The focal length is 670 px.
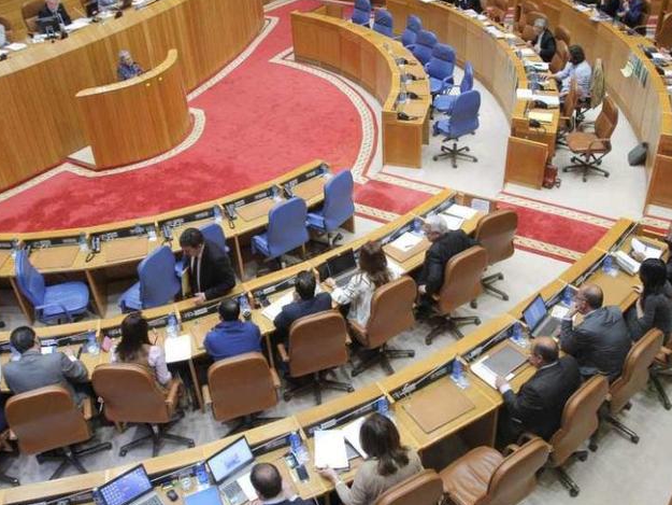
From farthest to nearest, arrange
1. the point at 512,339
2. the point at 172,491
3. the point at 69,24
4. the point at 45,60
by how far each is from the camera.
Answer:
the point at 69,24 > the point at 45,60 > the point at 512,339 > the point at 172,491

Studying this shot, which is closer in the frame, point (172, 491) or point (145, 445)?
point (172, 491)

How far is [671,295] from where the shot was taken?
5.08 meters

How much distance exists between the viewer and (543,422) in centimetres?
437

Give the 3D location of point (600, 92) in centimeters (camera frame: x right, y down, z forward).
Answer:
(375, -228, 924)

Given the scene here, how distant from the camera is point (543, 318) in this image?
17.3ft

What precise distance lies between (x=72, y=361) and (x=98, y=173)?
530cm

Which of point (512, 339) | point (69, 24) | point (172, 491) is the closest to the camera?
point (172, 491)

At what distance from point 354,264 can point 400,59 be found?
584 centimetres

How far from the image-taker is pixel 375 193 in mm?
8858

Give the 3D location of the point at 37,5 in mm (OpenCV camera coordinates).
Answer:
(-5286, -4369, 12215)

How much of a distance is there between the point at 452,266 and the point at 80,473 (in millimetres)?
3394

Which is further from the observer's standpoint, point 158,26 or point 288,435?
point 158,26

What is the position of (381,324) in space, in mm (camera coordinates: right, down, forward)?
(379, 601, 5533)

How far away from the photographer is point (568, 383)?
4388mm

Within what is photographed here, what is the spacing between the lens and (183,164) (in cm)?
991

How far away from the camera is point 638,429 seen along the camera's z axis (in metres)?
5.27

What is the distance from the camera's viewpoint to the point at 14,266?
259 inches

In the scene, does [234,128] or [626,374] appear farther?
[234,128]

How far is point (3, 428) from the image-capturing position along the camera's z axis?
16.5ft

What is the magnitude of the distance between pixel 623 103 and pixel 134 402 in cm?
903

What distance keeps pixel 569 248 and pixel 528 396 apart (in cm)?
358

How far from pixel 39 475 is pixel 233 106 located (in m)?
7.57
